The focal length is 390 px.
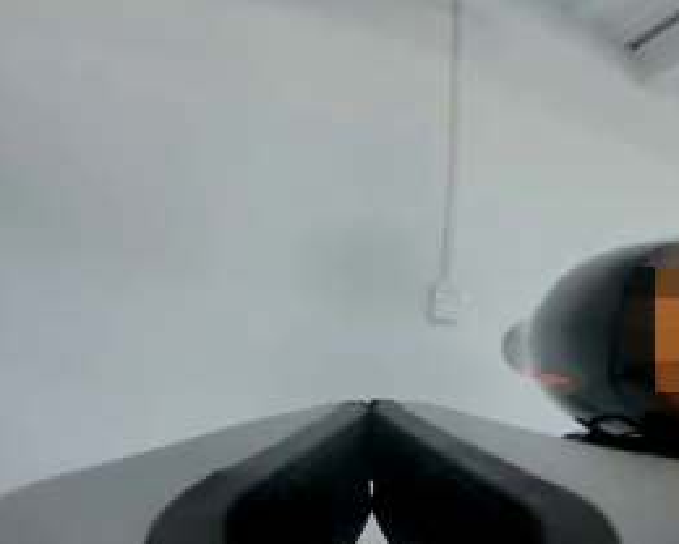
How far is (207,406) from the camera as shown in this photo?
0.78 m

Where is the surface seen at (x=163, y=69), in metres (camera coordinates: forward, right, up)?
(0.810, -0.419, 0.460)

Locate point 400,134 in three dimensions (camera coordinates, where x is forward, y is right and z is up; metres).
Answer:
(0.962, 0.156, 0.352)

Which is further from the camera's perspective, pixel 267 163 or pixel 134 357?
pixel 267 163

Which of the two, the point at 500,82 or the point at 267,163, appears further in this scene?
the point at 500,82

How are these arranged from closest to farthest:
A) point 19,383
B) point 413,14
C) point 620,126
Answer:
point 19,383
point 413,14
point 620,126

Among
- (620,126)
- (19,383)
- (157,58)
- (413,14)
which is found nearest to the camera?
(19,383)

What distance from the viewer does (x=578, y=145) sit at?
1.16 metres

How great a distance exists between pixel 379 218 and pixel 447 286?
238mm

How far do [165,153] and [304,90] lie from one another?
36.2 cm

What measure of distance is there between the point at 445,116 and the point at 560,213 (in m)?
0.47

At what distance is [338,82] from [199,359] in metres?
0.73

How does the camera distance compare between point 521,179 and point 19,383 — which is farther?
point 521,179

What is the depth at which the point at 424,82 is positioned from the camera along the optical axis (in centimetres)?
100.1

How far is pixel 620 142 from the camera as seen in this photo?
1.23 m

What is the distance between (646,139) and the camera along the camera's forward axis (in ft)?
4.25

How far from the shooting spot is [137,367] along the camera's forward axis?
747 mm

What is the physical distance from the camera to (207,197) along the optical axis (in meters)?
0.82

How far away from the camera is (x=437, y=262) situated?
3.119 feet

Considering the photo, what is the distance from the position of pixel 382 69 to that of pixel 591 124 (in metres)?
0.83

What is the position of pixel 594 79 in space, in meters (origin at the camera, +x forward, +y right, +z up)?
(1.236, 0.988, 0.731)

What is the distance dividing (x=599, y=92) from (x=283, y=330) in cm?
143.2

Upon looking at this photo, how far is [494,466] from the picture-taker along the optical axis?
76 mm
